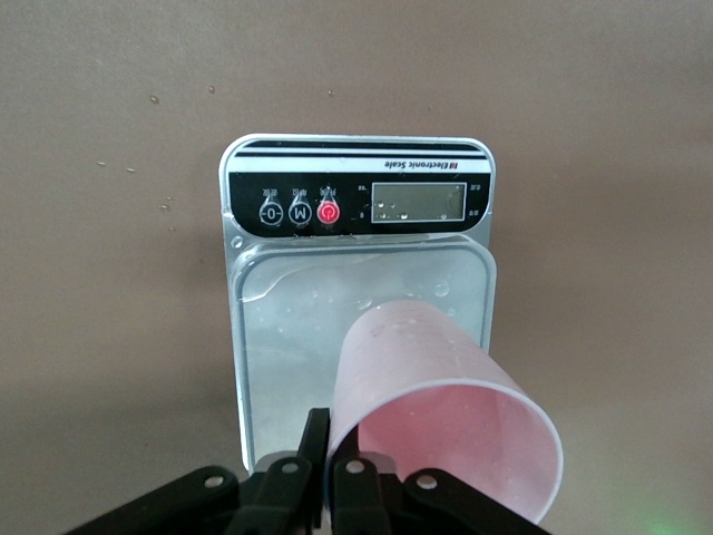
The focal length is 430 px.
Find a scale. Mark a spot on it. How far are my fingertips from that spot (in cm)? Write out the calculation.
Where the fingertips would meet: at (332, 435), depth ~ 16.4 cm
Scale: at (342, 225), depth ~ 22.8 cm
Ahead = object depth - fingertip depth = 22.8 - 16.4 = 6.4 cm
Right of the fingertips ~ 0.1 cm
Down from the fingertips ~ -8.7 cm
Straight-line distance = sqrt(ahead**2 + right**2 + down**2) = sqrt(6.4**2 + 0.1**2 + (-8.7)**2) = 10.8 cm
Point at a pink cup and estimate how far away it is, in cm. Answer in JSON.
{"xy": [431, 404], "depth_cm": 21.0}
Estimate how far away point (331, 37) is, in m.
0.221
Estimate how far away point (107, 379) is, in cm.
24.5
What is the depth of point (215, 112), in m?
0.218
